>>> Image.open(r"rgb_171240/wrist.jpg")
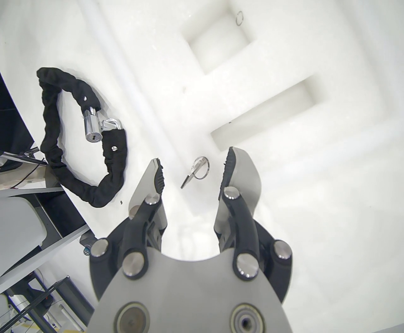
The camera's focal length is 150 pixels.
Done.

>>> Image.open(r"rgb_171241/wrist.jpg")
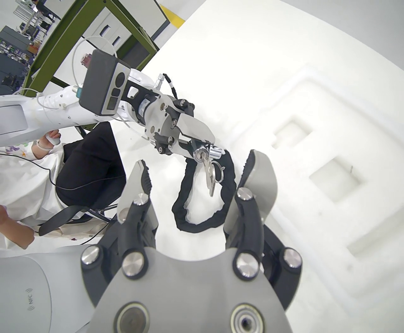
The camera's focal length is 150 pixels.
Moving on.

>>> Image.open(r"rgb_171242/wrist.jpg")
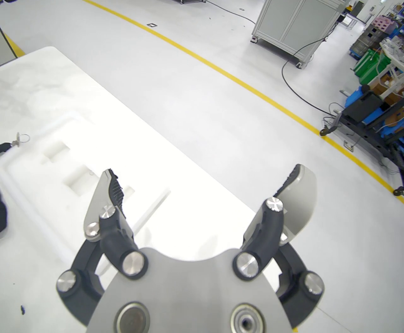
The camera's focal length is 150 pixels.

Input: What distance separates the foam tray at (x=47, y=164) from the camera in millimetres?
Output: ~290 millimeters
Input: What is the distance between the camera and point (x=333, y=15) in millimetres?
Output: ~1556 millimeters
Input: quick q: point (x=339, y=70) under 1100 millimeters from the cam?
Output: no
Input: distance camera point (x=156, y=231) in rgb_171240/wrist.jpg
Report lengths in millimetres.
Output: ~80 millimeters
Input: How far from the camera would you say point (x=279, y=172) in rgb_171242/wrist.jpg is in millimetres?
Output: ~1149 millimeters
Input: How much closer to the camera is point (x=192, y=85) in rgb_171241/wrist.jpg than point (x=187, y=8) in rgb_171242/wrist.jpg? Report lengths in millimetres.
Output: 2062 millimeters
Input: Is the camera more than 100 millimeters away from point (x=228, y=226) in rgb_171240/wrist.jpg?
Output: no
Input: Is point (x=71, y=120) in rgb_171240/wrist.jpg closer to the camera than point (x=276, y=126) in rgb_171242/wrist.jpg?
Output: yes
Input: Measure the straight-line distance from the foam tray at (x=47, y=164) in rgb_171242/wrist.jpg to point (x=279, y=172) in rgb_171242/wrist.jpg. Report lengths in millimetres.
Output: ~1282 millimeters
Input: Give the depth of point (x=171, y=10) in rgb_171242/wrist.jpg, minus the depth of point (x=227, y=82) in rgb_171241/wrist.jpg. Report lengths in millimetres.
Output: 1950 millimeters
